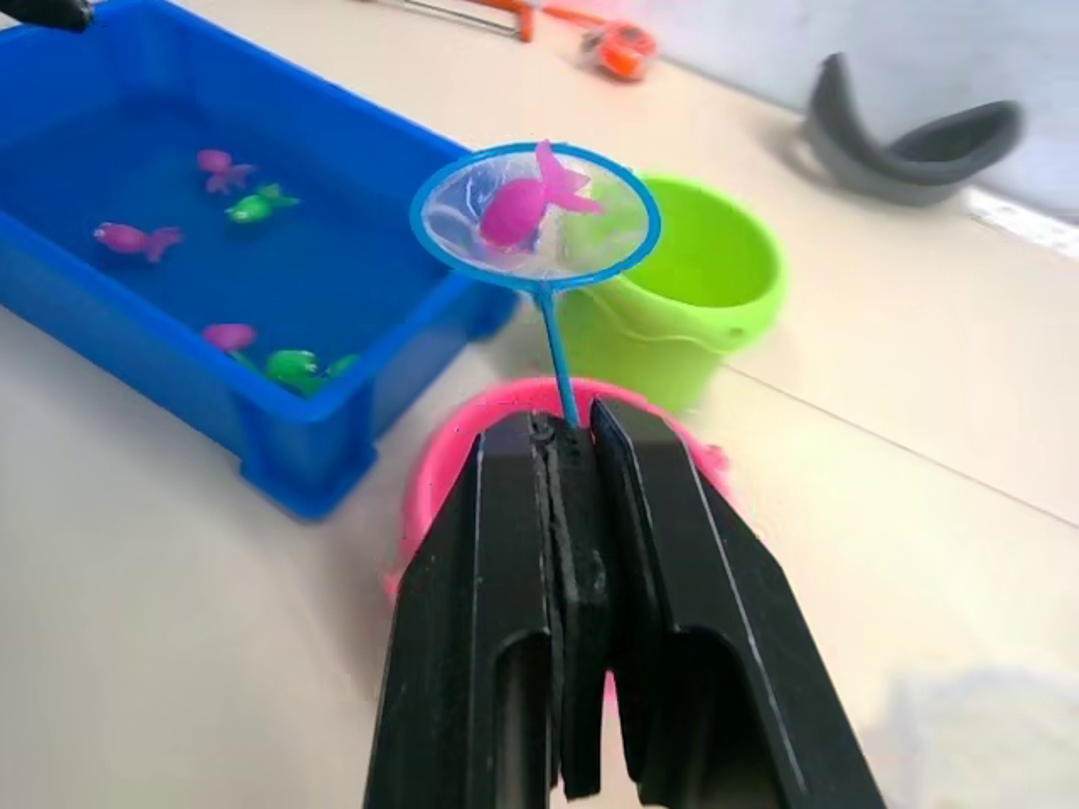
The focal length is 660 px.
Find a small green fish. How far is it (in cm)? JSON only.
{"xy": [253, 209], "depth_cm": 38.5}
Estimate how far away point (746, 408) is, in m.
0.398
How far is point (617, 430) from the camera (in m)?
0.078
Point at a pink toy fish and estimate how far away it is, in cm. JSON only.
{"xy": [515, 211], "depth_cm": 20.5}
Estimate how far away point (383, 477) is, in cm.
31.9
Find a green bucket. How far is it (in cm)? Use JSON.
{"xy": [653, 329], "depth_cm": 31.8}
